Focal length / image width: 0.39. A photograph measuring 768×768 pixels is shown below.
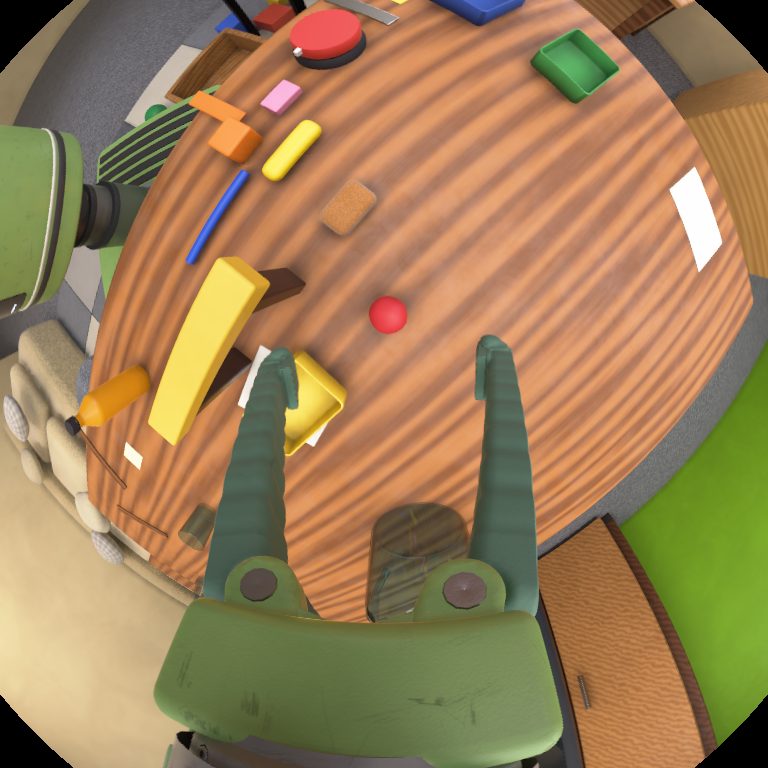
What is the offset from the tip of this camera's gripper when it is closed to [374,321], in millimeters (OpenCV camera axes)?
(-13, -62, 133)

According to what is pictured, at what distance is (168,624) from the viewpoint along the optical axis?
3.653 ft

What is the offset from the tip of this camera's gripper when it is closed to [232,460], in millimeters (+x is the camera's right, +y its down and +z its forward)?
(-61, 46, -129)

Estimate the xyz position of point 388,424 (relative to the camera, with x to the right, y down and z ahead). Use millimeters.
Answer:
(7, 65, 471)

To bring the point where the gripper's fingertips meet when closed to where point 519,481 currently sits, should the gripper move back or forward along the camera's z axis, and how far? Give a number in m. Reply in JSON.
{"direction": "back", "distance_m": 0.149}

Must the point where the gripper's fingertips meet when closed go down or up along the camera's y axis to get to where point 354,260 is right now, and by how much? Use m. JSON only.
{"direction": "up", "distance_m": 0.148}

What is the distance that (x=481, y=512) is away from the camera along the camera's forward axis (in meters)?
0.076

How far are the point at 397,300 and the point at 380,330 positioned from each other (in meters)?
0.044

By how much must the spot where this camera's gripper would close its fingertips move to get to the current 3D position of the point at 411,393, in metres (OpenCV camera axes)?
(0.041, 0.030, 0.215)

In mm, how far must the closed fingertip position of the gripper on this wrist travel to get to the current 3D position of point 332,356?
210

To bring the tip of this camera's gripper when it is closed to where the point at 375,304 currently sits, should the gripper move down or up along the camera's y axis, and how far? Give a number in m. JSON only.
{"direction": "up", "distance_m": 0.083}

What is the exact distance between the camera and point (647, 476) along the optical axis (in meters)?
1.523

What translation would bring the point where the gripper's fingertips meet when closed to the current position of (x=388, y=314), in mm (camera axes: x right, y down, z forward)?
(5, -68, 122)

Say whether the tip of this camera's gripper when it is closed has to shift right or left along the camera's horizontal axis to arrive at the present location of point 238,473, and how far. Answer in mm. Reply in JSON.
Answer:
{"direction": "left", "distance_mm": 53}

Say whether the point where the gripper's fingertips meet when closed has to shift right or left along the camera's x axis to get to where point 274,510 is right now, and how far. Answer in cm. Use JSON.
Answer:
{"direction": "left", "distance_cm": 4.0}

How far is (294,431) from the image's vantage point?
0.476 m

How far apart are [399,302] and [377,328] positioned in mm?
43

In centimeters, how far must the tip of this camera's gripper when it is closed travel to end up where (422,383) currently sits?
21.6

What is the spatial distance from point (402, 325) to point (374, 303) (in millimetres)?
45

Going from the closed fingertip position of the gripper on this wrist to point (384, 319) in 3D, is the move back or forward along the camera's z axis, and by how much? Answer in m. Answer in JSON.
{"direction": "forward", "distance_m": 0.125}
